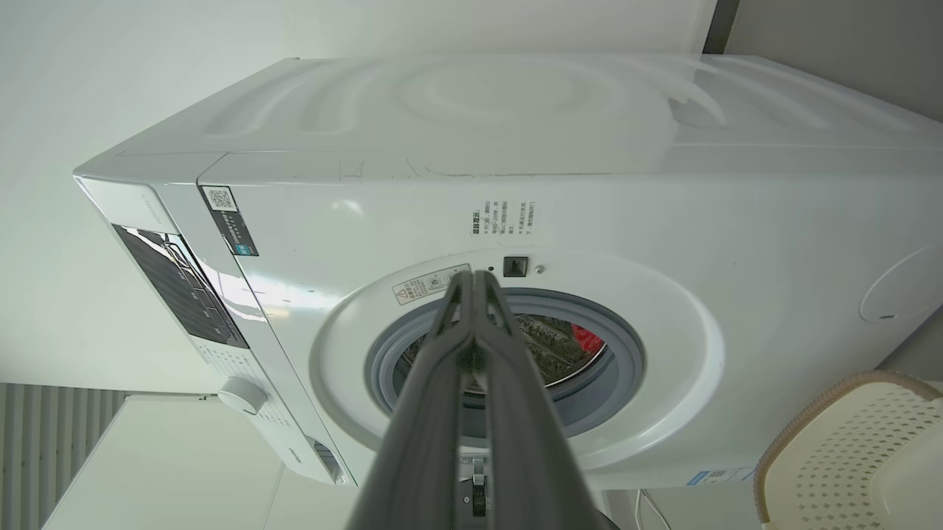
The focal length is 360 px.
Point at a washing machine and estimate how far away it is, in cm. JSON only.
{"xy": [689, 197], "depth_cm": 26.7}
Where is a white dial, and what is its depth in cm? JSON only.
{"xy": [244, 396], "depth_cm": 43.4}
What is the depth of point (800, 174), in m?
0.260
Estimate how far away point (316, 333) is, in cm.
36.8
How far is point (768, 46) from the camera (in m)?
0.615
